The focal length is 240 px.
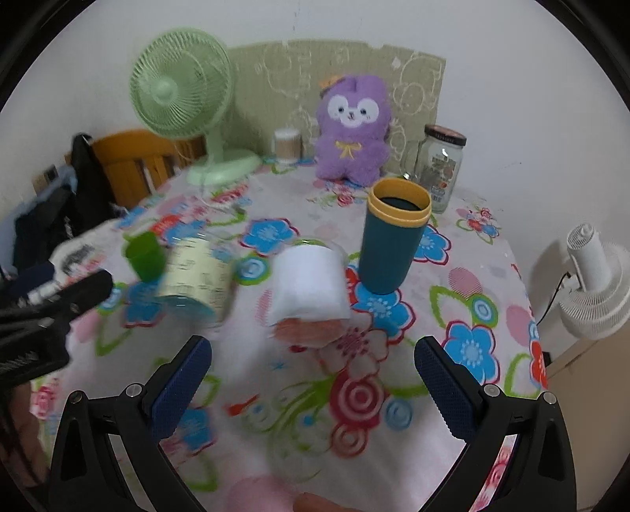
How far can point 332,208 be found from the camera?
371mm

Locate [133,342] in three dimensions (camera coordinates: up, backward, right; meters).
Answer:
(-0.080, -0.201, -0.195)

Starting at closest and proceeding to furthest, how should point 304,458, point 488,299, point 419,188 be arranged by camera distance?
point 304,458 → point 419,188 → point 488,299

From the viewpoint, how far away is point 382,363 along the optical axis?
0.199m

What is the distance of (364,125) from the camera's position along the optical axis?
0.360m

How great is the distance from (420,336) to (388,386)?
6.4cm

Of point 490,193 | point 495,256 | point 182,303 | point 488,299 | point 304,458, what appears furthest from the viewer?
point 490,193

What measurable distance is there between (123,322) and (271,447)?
216 mm

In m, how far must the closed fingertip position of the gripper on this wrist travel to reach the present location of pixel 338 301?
0.059

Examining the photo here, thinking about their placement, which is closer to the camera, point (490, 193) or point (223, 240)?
point (223, 240)

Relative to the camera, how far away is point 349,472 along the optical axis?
0.134m

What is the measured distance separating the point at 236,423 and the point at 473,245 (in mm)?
388

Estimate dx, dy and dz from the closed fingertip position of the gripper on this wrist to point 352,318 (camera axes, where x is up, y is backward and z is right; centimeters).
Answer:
(-1.3, -10.5, 3.7)

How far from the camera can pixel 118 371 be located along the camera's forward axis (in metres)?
0.175

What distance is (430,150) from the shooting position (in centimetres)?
31.8

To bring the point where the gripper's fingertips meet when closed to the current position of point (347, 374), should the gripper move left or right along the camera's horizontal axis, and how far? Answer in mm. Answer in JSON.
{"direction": "right", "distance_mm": 28}

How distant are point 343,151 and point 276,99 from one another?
0.221 m

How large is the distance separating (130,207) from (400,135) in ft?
3.250

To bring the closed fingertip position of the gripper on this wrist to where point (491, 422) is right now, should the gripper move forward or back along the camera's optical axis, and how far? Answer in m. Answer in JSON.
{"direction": "back", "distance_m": 0.083}

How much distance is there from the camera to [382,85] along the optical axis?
349mm

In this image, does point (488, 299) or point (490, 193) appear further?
point (490, 193)

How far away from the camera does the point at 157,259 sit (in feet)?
0.842

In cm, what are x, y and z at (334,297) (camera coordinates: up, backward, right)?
(-2.2, -18.5, 1.7)

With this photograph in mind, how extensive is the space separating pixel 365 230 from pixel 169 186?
451mm

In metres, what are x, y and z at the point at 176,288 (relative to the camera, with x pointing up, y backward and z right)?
(-0.017, -0.177, -0.113)

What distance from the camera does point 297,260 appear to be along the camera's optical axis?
19.7 centimetres
